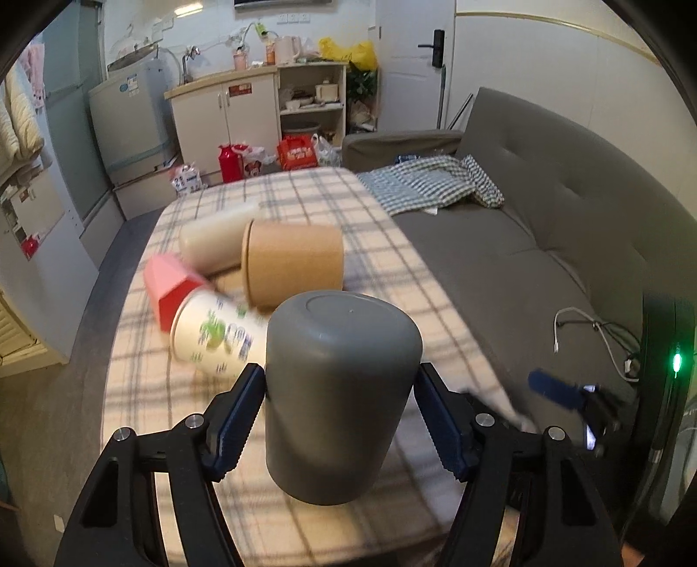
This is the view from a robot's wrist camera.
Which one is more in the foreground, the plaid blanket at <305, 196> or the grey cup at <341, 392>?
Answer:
The grey cup.
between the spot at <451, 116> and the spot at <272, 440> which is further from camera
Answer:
The spot at <451, 116>.
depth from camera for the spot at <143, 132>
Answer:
Approximately 1.110 m.
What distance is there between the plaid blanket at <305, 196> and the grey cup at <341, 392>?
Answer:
Approximately 0.406 m.
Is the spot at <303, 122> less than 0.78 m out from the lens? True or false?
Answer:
False.
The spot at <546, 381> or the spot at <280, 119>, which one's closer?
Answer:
The spot at <546, 381>.
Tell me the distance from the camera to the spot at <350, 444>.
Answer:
Approximately 0.096 m.
